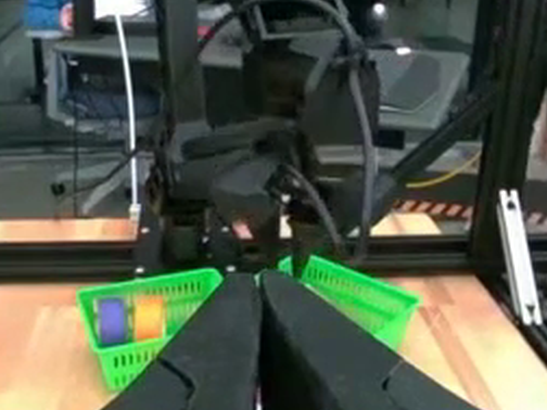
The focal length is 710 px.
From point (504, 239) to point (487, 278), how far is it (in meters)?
0.064

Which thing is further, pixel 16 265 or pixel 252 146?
pixel 16 265

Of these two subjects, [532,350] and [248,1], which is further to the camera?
[532,350]

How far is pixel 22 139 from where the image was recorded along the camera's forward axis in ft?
11.906

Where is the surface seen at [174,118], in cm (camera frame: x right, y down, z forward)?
(-10.9, -9.5, 75.7)

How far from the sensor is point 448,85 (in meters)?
1.493

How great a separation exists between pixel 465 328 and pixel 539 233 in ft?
0.791

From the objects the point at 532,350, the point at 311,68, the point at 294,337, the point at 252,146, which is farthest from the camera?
the point at 532,350

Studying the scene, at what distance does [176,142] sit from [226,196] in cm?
15.9

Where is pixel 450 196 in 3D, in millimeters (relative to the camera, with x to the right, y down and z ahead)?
(250, -14, 1049)

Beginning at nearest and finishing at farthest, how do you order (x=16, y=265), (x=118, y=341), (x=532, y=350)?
1. (x=118, y=341)
2. (x=532, y=350)
3. (x=16, y=265)

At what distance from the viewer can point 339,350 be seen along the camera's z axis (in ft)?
0.258

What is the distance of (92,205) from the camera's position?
298.6cm

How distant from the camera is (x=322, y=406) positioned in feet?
0.232

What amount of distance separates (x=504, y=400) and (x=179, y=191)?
376 millimetres

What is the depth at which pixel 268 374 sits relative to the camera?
0.089 metres

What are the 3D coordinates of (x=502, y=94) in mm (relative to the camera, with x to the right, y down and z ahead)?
(250, -124, 811)

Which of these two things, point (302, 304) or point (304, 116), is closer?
point (302, 304)

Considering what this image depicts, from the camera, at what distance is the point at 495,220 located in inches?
34.65

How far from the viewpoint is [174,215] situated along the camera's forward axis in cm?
80.3

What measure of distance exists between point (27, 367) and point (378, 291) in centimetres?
36.6

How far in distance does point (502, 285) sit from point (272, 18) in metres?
0.493

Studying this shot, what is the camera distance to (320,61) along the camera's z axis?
528 millimetres
